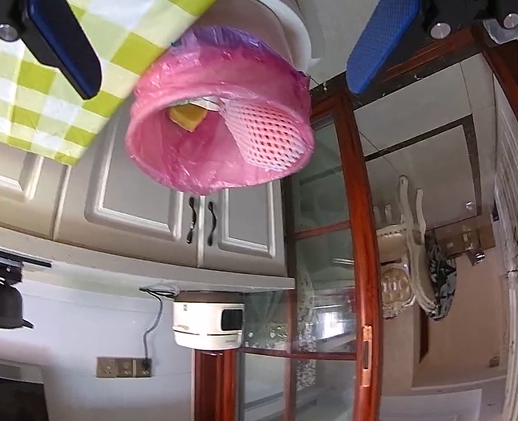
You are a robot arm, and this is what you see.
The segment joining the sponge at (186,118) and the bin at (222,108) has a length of seven centimetres.
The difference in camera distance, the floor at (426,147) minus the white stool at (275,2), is one hundred thirty-five centimetres.
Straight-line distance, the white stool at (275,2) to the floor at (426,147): one hundred seventy-two centimetres.
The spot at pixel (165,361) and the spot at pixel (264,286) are sixty-seven centimetres apart.
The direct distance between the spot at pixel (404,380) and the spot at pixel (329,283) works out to three hundred ninety-nine centimetres.
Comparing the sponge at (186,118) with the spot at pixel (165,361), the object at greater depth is the spot at pixel (165,361).
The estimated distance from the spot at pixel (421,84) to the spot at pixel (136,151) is one hundred thirty-two centimetres.
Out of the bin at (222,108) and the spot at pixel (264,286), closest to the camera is the bin at (222,108).
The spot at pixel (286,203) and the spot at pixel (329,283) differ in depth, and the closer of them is the spot at pixel (329,283).
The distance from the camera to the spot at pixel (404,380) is three hundred sixty-four centimetres.
